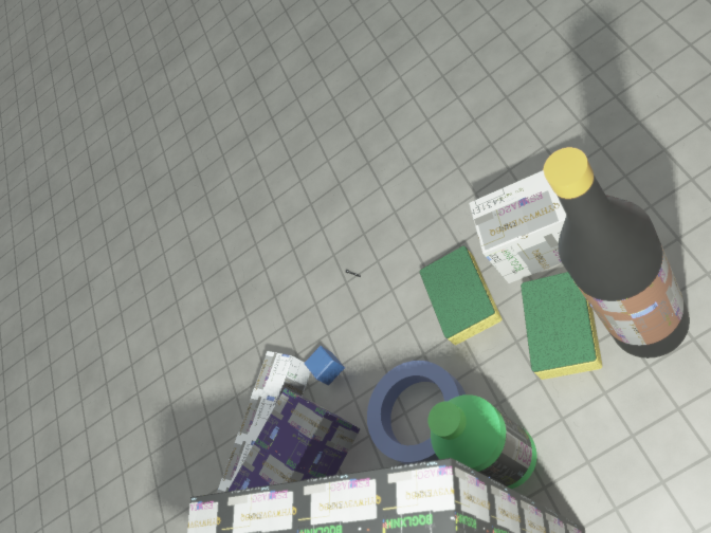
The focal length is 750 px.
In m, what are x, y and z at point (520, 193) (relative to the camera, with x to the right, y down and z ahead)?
(0.171, -0.076, 0.775)

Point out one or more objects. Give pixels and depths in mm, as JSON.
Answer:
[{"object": "bottle", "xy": [482, 439], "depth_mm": 647}, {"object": "sponge", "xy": [560, 327], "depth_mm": 746}]

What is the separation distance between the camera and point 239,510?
505 mm

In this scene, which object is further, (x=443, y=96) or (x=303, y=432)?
(x=443, y=96)

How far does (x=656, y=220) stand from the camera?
2.540 feet

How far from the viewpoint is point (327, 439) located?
80.8 cm

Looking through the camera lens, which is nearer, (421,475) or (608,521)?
(421,475)

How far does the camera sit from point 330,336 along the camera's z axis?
0.924 meters

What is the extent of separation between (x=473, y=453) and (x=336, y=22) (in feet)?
2.498

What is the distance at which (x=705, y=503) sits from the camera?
646 mm

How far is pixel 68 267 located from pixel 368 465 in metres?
0.683

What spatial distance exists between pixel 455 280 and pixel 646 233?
29.2cm

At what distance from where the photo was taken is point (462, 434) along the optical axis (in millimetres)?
641

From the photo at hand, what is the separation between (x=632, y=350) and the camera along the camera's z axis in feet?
2.341

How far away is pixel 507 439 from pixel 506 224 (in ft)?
0.728

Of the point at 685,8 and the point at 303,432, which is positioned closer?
the point at 303,432

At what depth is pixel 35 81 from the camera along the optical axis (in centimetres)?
157.5

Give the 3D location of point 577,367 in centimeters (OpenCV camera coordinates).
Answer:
(21.8, 9.9, 73.3)
